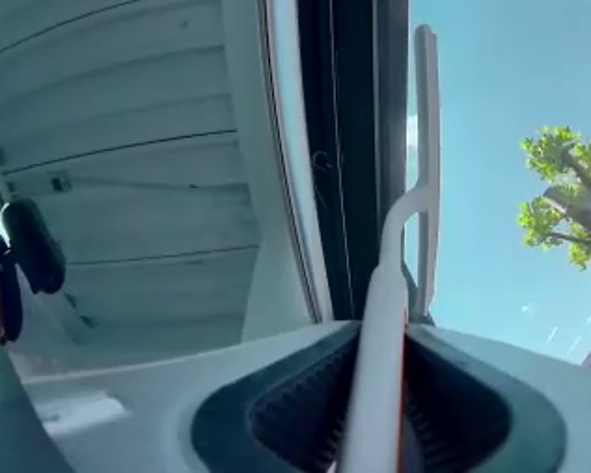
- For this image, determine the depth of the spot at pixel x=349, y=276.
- ~49.5 cm
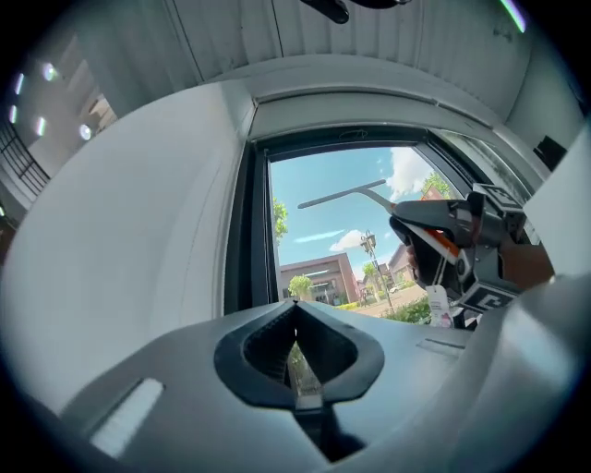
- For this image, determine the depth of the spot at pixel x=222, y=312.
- ~16.5 cm
